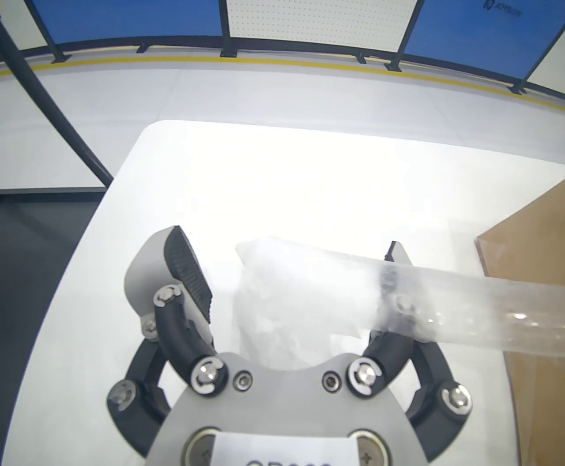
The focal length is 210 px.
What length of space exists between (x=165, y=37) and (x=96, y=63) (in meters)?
0.59

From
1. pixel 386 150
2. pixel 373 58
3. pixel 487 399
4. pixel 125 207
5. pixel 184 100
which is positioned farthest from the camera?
pixel 373 58

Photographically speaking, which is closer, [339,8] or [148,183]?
[148,183]

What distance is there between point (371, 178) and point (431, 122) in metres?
1.72

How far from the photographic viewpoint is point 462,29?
1558 mm

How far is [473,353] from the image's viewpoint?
17.5 cm

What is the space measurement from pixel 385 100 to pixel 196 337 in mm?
2000

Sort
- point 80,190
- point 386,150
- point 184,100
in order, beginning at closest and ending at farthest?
point 386,150 < point 80,190 < point 184,100

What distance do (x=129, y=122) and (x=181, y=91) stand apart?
427 mm

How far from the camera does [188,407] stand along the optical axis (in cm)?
5.8

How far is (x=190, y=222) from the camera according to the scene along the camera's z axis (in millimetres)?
220

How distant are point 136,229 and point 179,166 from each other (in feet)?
0.30

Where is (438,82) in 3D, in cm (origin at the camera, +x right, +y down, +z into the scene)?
(138.1, -138.8, 182.4)

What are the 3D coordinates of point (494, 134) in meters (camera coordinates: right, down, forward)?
(1.640, -0.781, 1.541)

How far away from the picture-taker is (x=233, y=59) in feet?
5.50

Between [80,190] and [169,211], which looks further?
[80,190]

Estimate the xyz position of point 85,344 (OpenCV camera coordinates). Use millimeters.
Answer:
(-164, 90, 159)

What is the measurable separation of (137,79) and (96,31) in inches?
25.26

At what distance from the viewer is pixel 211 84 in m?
1.48

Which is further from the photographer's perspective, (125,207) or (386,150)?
(386,150)

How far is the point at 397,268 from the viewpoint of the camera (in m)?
0.10

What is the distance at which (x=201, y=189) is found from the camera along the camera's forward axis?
0.790 feet

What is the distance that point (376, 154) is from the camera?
295 mm
